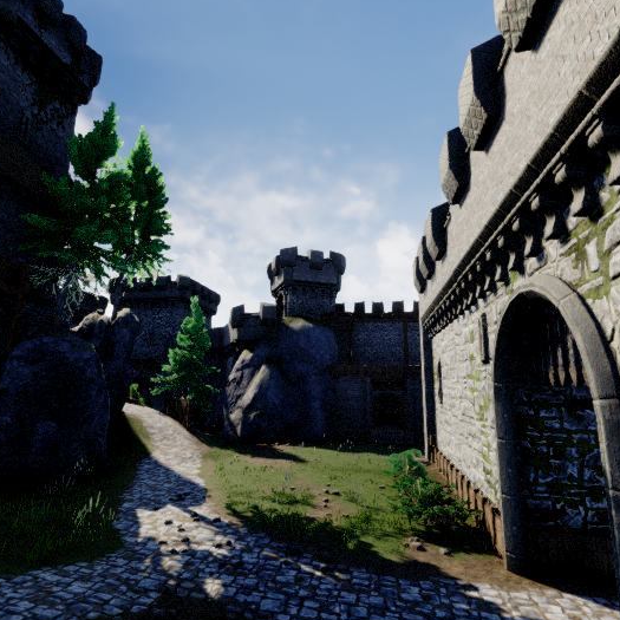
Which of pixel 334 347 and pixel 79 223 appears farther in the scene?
pixel 334 347

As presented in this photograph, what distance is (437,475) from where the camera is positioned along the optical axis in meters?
19.2

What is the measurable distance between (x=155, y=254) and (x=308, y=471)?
1645 cm

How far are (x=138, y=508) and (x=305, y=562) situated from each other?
683cm

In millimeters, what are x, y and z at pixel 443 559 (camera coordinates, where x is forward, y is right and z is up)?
(10099, 3458, -6541)

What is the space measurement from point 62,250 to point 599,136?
18.7m

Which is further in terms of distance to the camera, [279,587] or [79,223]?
[79,223]

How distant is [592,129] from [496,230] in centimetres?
397

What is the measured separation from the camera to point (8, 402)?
45.5 feet

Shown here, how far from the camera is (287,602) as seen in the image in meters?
7.70

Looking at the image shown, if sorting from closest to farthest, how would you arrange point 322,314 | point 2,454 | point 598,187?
point 598,187 → point 2,454 → point 322,314

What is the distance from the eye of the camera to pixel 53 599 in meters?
6.73

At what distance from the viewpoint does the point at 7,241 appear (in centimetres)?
1766

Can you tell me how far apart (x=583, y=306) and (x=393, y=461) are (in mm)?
14558

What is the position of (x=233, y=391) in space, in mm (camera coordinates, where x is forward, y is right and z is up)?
(31750, -6636, -6971)

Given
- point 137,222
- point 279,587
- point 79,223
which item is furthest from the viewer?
point 137,222

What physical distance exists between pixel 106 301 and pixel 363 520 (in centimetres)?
6048

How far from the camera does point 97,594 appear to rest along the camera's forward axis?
7191mm

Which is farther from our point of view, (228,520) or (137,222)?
(137,222)

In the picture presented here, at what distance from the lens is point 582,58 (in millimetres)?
5421

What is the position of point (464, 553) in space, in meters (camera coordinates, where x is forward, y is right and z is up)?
(10.52, 4.17, -6.63)

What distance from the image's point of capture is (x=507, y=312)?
30.8 feet

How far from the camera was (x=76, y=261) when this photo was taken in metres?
17.3
